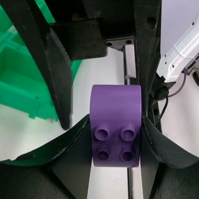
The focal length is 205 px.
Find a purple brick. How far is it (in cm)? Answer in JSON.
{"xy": [116, 120], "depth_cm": 12.5}
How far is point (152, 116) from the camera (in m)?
0.636
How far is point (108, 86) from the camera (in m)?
0.134
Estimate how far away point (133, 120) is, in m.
0.125
